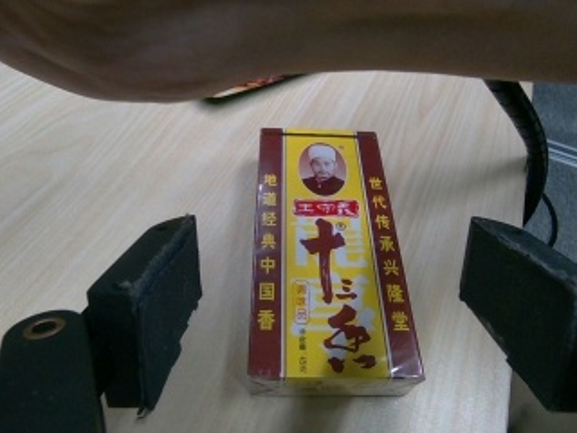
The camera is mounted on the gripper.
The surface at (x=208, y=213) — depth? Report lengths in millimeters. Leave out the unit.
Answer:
191
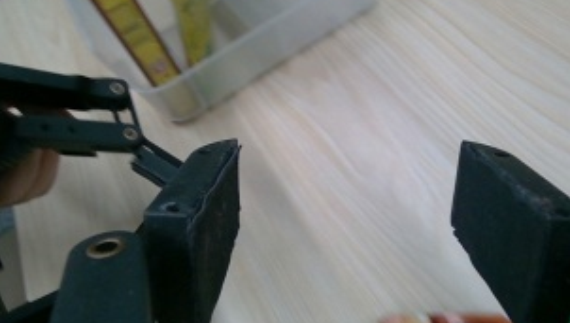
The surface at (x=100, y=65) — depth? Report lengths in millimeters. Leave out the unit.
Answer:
397
